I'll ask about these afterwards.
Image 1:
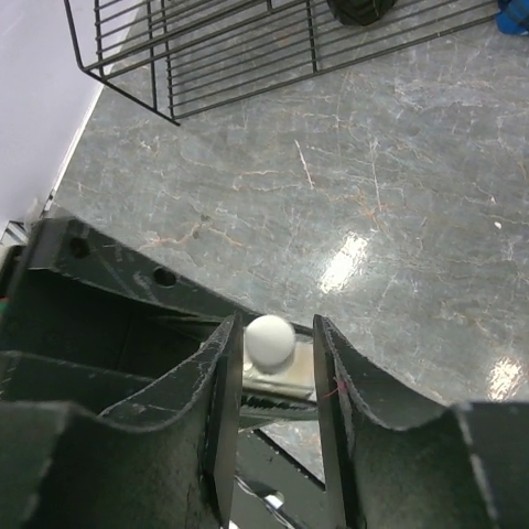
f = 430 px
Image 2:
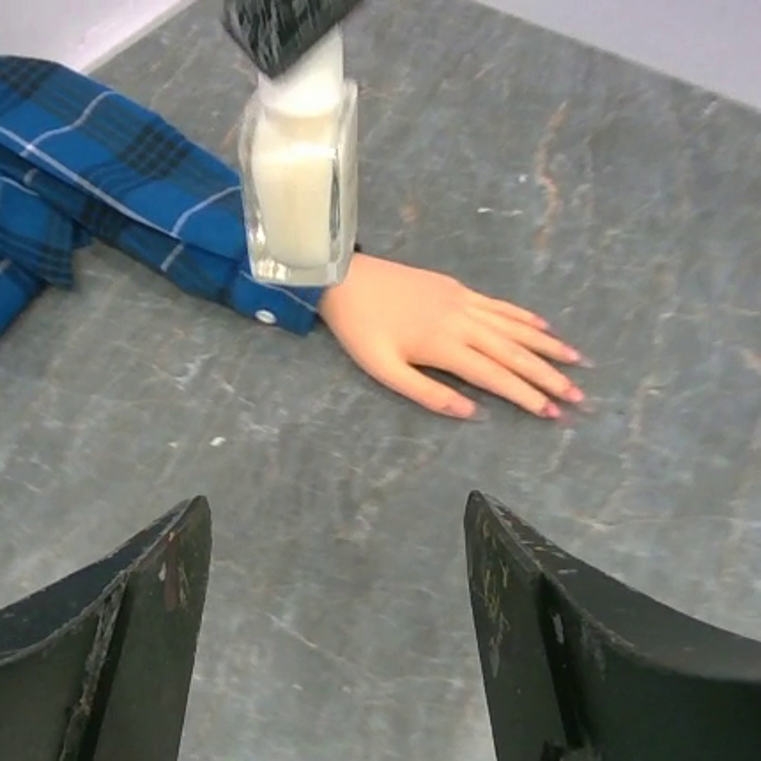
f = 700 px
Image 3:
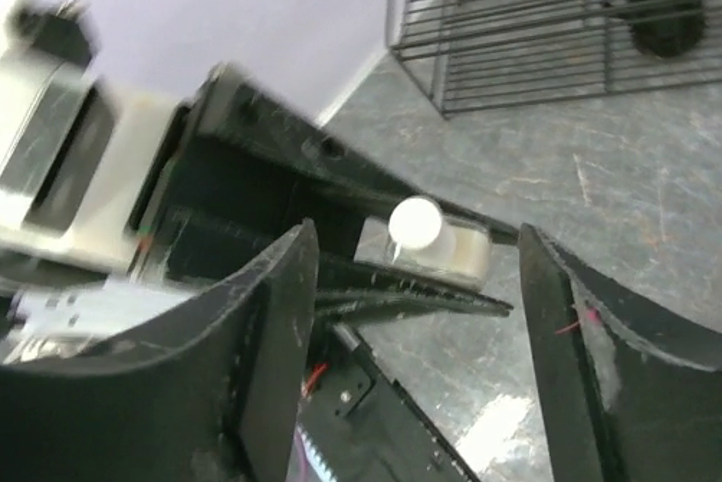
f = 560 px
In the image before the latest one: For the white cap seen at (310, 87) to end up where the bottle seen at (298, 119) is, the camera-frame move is 2 mm to the left, 5 mm down and 3 mm forward.
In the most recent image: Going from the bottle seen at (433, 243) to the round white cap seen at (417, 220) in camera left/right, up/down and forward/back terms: 5 mm to the left, 7 mm up and 4 mm back.
